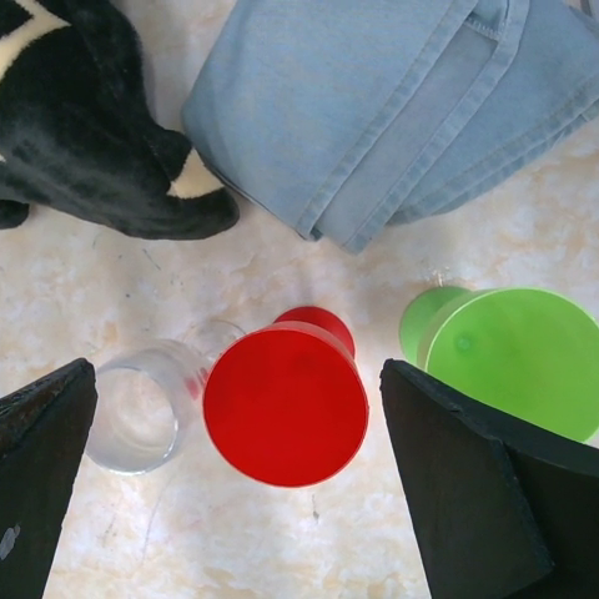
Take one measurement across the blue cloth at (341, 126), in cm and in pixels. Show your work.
Actual size: about 28.5 cm
Endpoints: (185, 126), (578, 126)
Size in pixels = 578 - 185 = 393 px
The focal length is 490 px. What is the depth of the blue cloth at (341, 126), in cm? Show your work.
Distance = focal length * actual size / size in pixels = 490 * 28.5 / 393 = 35.5 cm
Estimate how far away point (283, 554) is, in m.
0.42
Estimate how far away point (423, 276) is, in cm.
38.7
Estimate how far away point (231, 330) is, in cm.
41.9
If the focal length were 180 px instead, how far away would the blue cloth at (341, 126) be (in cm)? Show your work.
Distance = focal length * actual size / size in pixels = 180 * 28.5 / 393 = 13.1 cm
